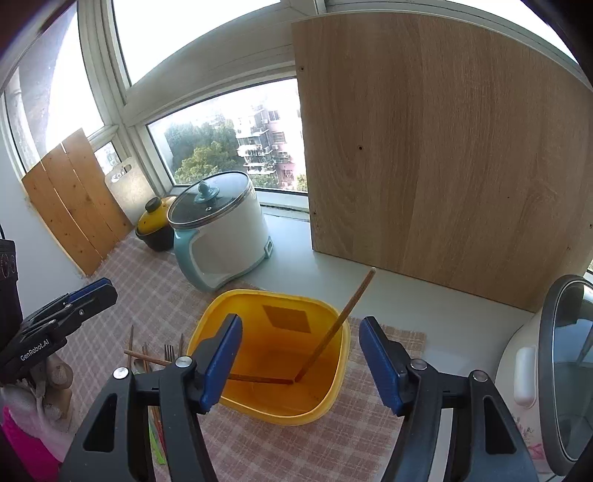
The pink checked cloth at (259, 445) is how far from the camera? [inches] Looks like 8.8 inches.
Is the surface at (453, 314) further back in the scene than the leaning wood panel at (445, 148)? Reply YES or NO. YES
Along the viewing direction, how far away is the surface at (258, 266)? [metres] The depth is 0.446 metres.
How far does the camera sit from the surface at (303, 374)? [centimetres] 27.3 centimetres.
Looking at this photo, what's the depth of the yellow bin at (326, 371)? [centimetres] About 28.0 centimetres.
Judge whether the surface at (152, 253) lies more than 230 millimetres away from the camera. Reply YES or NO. YES
